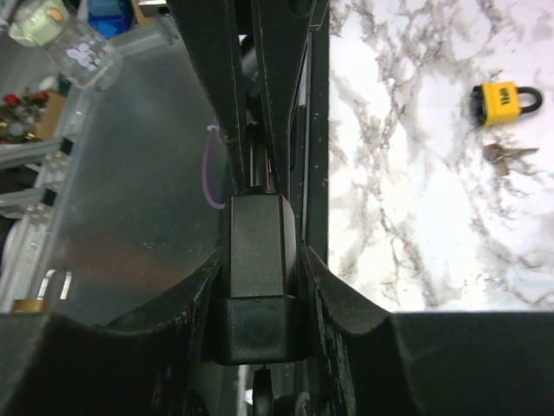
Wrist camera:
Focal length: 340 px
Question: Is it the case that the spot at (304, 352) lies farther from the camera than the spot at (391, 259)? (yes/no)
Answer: No.

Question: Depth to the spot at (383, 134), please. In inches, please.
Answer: 17.7 inches.

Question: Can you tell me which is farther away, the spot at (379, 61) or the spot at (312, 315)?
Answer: The spot at (379, 61).

